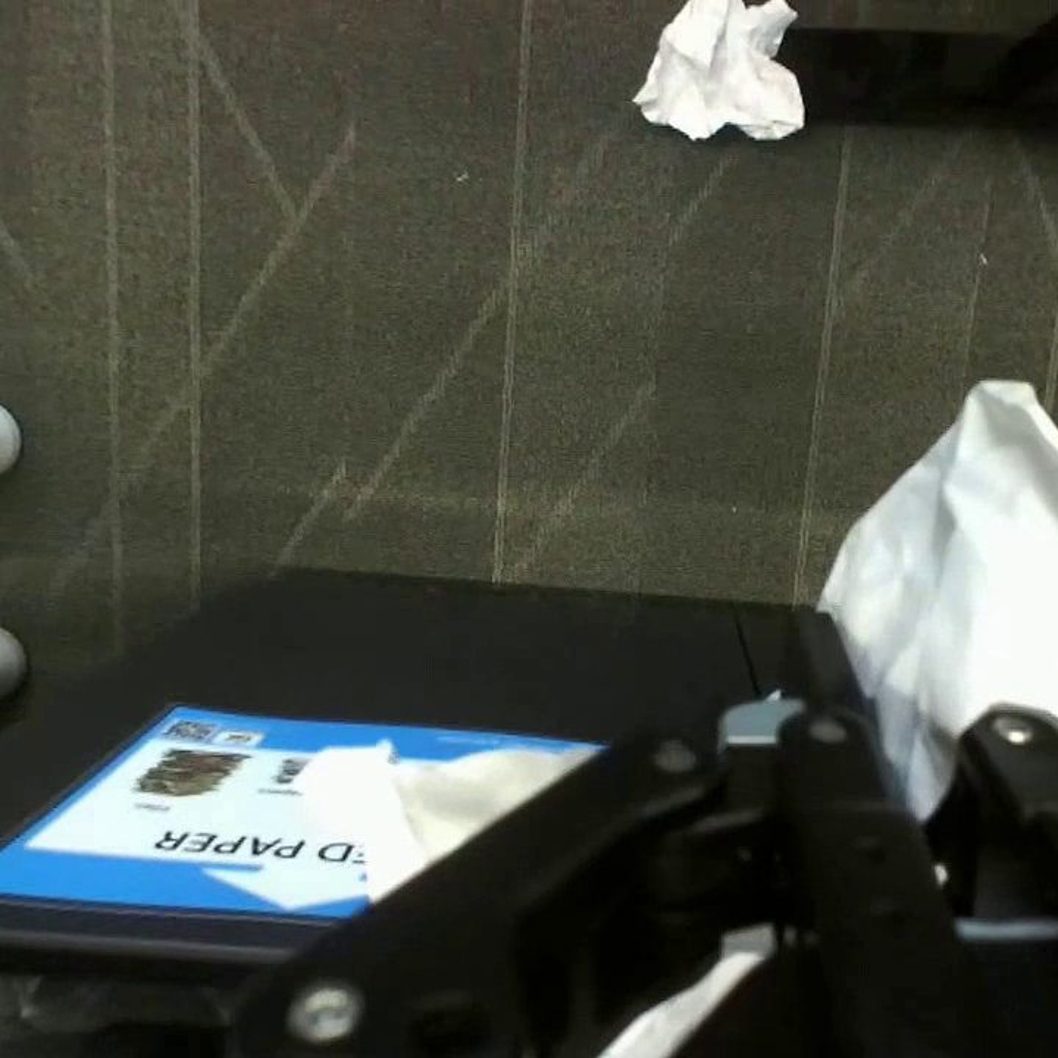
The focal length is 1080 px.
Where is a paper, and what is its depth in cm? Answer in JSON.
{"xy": [720, 83], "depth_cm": 99.3}
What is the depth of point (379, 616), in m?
0.914
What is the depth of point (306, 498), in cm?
108.6
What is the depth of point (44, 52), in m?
1.004
